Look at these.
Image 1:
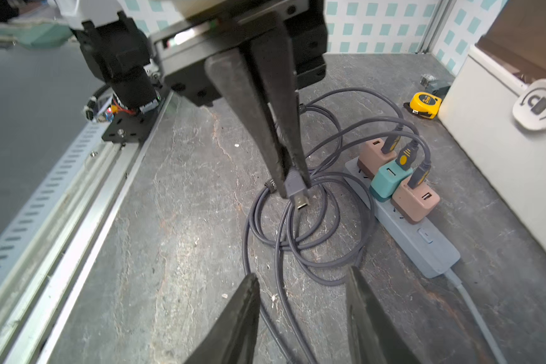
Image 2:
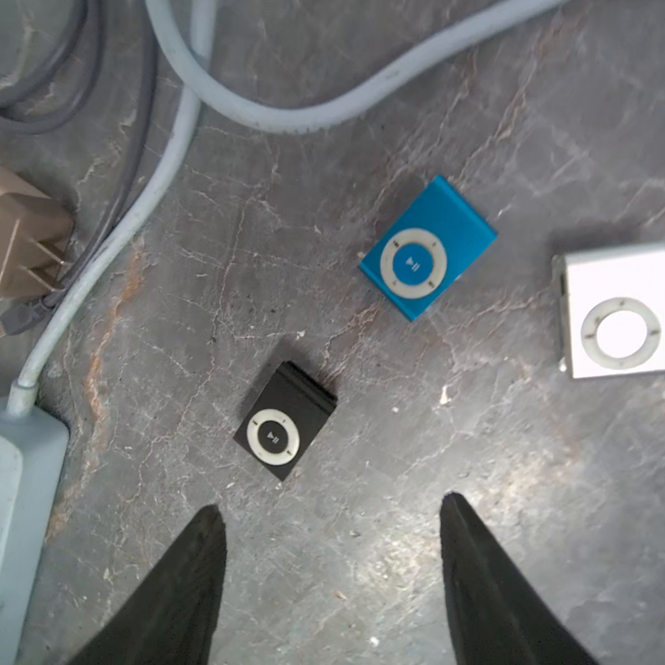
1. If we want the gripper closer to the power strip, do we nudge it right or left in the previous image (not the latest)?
right
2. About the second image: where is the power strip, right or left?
left
